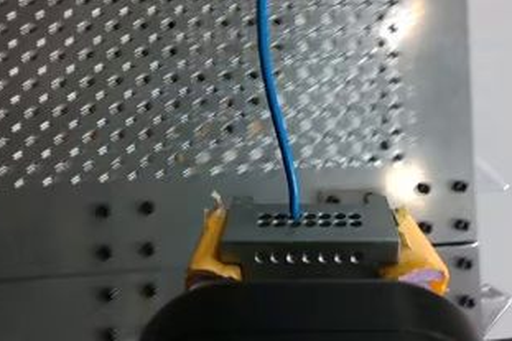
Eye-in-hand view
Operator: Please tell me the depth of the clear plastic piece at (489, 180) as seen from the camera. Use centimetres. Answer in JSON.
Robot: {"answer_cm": 41.3}
